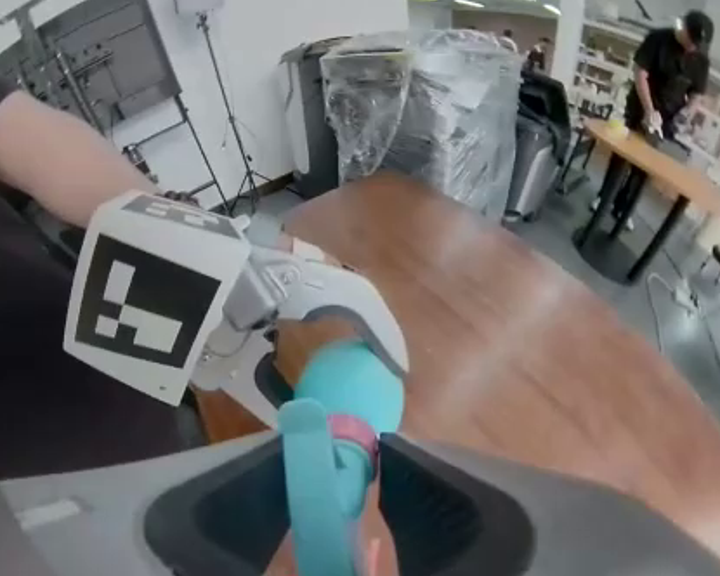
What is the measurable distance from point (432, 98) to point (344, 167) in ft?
1.37

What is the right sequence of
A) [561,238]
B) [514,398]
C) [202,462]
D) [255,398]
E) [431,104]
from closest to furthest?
[202,462]
[255,398]
[514,398]
[431,104]
[561,238]

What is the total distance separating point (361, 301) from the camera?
15.9 centimetres

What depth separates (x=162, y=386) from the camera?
10.1 centimetres

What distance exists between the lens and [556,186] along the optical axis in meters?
1.47

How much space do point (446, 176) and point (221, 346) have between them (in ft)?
2.74

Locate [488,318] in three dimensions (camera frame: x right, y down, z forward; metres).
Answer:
(0.176, 0.040, 0.341)

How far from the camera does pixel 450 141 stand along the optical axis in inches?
27.68

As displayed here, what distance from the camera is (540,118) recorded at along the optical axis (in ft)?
3.54

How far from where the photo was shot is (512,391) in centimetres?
27.7

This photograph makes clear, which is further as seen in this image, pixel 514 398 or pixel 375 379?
pixel 514 398

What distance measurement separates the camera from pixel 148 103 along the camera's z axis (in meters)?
0.94

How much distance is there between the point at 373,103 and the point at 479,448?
82.6 centimetres

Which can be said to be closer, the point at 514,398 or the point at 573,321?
the point at 514,398

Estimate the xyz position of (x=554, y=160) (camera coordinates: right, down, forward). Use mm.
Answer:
(1079, -712, 1210)

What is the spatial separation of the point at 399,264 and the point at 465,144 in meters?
0.58

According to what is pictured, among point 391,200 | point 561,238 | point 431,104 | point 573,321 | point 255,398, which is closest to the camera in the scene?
point 255,398

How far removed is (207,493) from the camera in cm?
4.8

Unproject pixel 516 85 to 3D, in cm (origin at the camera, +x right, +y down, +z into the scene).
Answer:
(57.9, -74.4, 76.3)

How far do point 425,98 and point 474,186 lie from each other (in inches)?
14.65

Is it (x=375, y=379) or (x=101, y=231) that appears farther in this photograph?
(x=375, y=379)

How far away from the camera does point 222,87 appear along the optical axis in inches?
45.89

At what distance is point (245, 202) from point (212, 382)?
186.2 cm
